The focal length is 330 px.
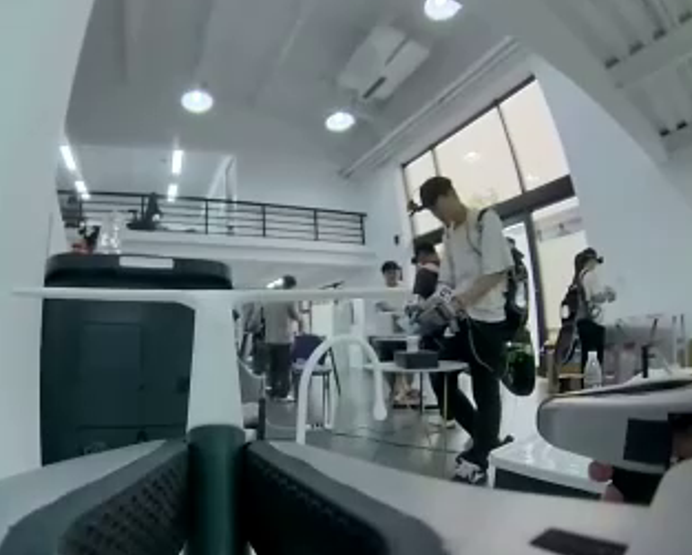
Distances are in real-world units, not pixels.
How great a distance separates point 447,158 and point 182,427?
6952 mm

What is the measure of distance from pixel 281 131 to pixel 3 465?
690.7 centimetres

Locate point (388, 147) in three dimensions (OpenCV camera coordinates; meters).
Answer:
(0.933, -2.593, 6.821)

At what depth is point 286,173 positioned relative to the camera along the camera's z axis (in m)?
6.646

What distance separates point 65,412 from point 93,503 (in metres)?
0.791

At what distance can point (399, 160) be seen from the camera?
734.9 cm

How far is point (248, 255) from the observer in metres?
6.085

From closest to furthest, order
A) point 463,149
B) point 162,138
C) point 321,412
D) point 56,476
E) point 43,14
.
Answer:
point 56,476, point 43,14, point 321,412, point 162,138, point 463,149

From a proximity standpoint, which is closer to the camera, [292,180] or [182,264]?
[182,264]

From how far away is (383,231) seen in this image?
24.163 feet

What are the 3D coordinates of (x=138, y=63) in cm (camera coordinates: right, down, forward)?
(-297.3, -351.2, 401.2)

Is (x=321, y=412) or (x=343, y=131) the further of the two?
(x=343, y=131)

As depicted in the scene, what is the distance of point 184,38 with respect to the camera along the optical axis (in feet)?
12.966

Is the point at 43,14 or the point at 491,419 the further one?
the point at 491,419

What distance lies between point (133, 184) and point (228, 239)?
7.030ft

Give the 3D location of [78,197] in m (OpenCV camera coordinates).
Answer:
(-4.475, -1.466, 4.397)

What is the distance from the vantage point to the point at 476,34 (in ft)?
15.455

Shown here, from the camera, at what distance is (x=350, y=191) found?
748.8cm

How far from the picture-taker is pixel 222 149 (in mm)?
5758

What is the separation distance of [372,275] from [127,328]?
678.2cm

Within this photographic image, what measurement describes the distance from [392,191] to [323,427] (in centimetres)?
564.0

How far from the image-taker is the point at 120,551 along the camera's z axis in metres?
0.050

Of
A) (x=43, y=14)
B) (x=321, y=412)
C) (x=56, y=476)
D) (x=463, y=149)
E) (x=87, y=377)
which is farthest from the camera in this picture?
(x=463, y=149)
